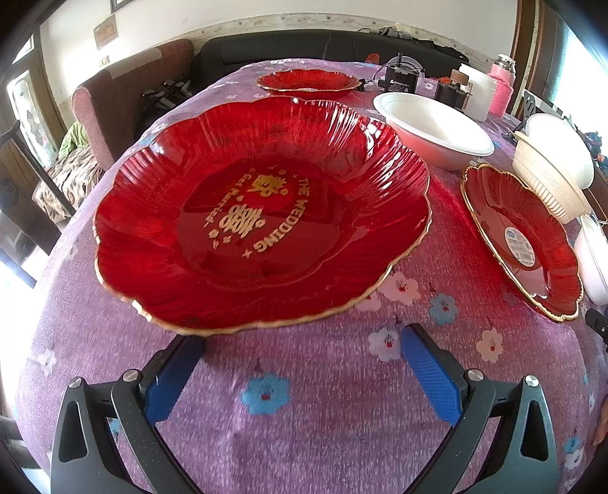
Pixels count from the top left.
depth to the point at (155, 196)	0.138 m
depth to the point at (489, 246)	0.107 m
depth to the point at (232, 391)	0.094 m
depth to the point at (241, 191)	0.165 m
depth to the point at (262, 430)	0.084 m
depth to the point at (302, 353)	0.106 m
